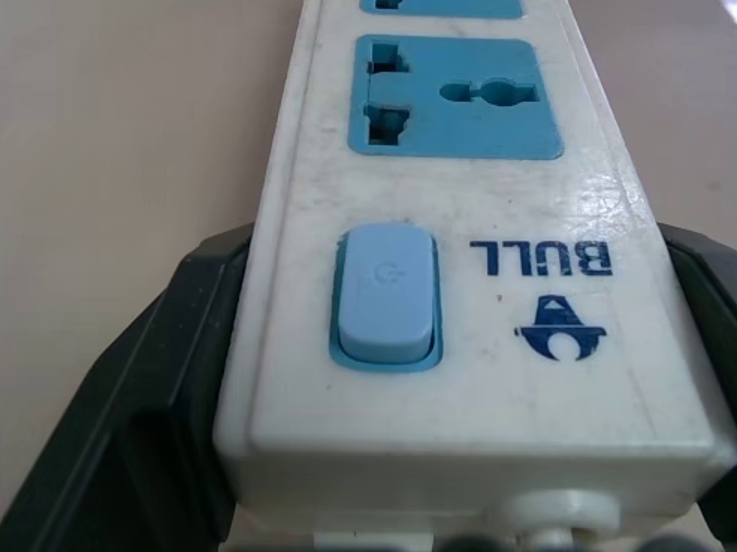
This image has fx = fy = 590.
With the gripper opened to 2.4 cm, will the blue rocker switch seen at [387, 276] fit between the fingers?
yes

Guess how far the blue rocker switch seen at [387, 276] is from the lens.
about 7.1 cm

